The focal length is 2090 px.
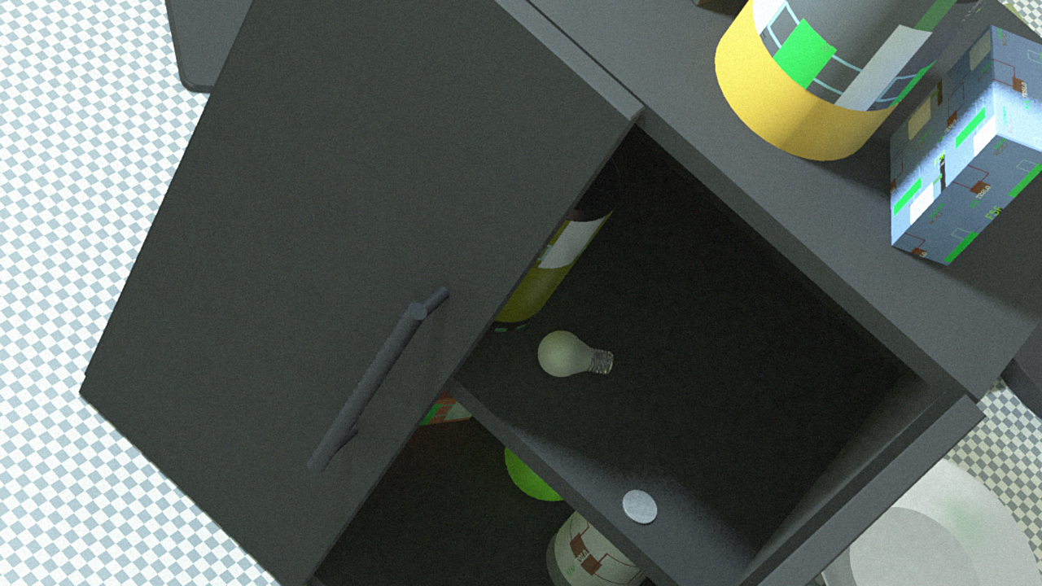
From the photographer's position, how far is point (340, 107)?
109.3 cm

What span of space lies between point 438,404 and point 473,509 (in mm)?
77

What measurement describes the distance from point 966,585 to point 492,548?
0.40 m

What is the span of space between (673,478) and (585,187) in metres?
0.24

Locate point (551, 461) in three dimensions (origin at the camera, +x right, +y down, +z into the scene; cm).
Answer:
(1.7, 9.5, 117.7)

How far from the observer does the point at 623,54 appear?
1005 millimetres

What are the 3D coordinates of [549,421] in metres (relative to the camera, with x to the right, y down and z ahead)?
(0.016, 0.073, 1.192)

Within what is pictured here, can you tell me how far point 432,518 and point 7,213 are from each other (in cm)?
36.2

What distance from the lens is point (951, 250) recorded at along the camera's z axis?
1002 mm

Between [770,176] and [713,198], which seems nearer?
[770,176]

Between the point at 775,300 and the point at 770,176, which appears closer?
the point at 770,176

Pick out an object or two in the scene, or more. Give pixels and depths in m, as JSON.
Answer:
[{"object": "box", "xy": [968, 146], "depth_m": 0.959}, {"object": "bulb", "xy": [571, 356], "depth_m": 1.193}]

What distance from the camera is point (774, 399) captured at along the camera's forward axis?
1269mm

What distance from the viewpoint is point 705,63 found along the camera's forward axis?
3.360 ft

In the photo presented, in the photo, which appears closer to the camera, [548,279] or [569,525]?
[548,279]

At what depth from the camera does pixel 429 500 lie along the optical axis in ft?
4.72

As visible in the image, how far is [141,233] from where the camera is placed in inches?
58.46

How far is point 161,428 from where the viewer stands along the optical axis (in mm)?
1355
